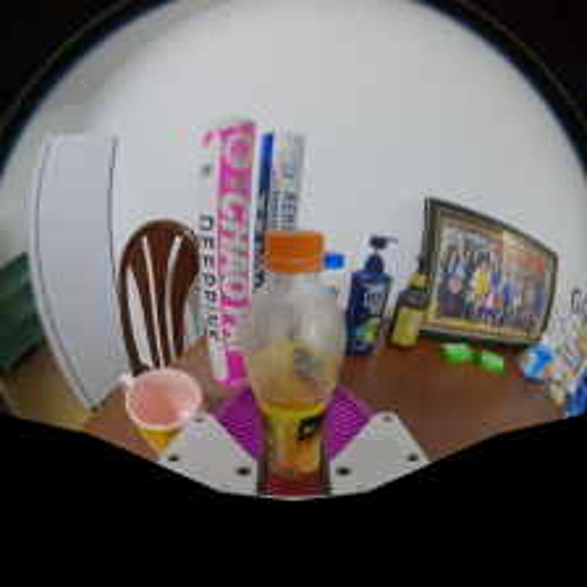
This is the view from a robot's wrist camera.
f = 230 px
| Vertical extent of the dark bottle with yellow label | 16.6cm |
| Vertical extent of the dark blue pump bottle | 19.7cm |
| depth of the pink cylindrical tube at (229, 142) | 21.2cm |
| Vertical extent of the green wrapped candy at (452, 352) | 2.6cm |
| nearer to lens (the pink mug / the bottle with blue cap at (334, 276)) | the pink mug |
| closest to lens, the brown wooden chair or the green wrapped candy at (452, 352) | the green wrapped candy |
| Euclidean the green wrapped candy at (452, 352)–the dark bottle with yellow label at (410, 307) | 16.0cm |
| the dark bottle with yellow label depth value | 44.0cm |
